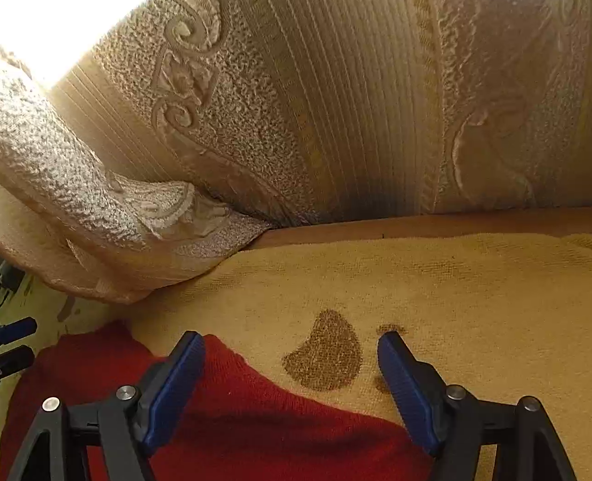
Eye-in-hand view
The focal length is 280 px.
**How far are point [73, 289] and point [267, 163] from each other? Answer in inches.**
5.6 in.

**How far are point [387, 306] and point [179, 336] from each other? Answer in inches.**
5.1 in.

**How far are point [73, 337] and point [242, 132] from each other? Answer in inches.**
8.7 in.

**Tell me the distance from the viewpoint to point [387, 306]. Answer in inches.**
5.4 in.

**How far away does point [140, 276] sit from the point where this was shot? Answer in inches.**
5.6 in.

